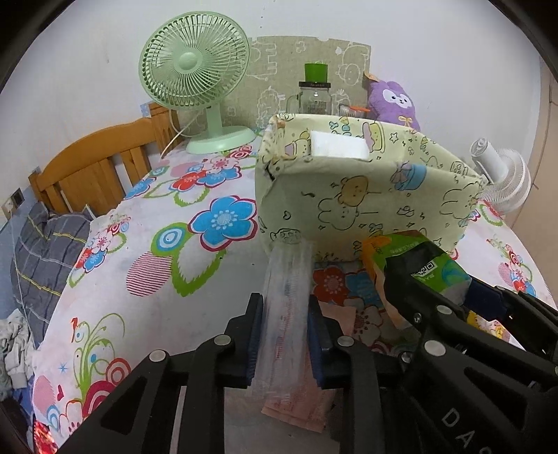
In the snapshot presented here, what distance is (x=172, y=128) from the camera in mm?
492

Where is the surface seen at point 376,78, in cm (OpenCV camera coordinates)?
(26.6, -46.4, 42.4)

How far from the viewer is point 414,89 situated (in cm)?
44.2

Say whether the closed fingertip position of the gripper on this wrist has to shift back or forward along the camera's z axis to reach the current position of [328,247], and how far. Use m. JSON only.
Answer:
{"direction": "forward", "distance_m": 0.036}

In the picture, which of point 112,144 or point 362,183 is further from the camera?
point 112,144

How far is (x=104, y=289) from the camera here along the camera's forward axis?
170mm

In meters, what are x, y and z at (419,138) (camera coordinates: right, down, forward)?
(0.176, -0.135, 0.208)

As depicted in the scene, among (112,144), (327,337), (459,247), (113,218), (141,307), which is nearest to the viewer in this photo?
(327,337)

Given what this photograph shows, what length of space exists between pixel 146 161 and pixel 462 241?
0.812m

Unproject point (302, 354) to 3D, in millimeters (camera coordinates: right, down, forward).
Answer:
(10, 51, 91)

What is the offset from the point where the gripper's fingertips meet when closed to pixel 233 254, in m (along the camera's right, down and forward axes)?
(-0.046, -0.025, 0.072)

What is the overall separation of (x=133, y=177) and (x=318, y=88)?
0.641 meters

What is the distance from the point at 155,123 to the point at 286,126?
484 millimetres

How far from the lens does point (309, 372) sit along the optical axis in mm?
114

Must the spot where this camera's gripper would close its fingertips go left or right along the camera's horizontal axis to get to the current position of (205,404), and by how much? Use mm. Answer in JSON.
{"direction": "left", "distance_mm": 20}

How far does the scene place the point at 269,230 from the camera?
0.154 m

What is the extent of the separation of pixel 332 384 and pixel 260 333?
0.044 metres

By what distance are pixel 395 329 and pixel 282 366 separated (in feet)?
0.337

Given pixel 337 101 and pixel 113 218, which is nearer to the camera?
pixel 113 218

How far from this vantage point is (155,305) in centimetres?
16.2

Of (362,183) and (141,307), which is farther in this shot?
(141,307)

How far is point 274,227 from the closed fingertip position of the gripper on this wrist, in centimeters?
5.2

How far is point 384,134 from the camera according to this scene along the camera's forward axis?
0.228 meters

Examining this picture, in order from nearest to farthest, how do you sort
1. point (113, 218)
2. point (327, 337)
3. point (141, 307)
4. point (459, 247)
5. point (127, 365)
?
point (327, 337) → point (127, 365) → point (141, 307) → point (459, 247) → point (113, 218)

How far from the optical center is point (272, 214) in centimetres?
14.3

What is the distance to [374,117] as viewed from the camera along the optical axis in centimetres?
47.0

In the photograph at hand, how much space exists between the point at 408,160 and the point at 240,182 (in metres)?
0.242
